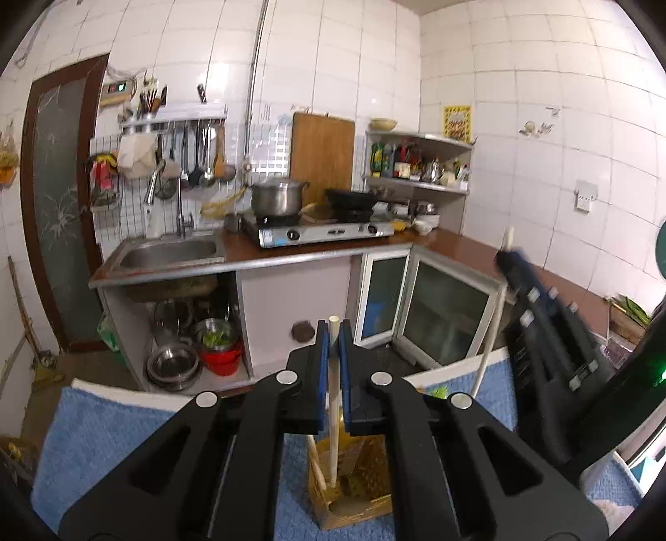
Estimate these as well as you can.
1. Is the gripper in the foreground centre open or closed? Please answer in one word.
Closed
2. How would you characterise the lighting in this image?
The scene is brightly and fairly evenly lit.
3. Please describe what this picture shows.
The picture shows a kitchen with white tiled walls, a sink, a stove and hanging utensils, viewed past black gripper fingers that are around a pale stick above a yellow basket-like container on a blue cloth.
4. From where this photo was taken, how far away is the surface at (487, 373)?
45.2 centimeters
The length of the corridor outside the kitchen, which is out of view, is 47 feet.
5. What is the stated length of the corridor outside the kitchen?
47 feet
